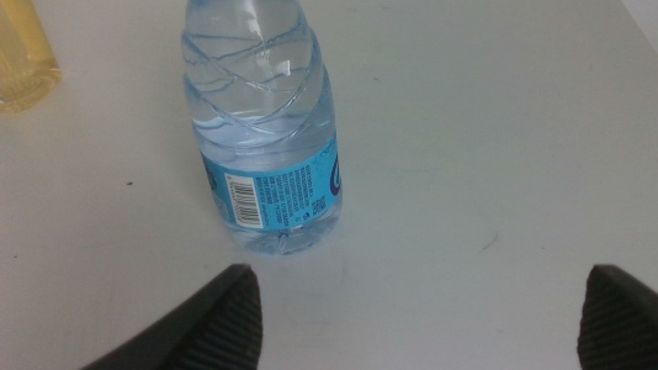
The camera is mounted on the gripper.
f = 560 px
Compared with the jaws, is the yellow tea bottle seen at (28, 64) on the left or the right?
left
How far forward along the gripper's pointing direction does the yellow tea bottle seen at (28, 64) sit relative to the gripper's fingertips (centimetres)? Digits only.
30.0
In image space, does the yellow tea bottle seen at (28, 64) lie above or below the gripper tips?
above
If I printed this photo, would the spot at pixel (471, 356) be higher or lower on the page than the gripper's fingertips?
lower
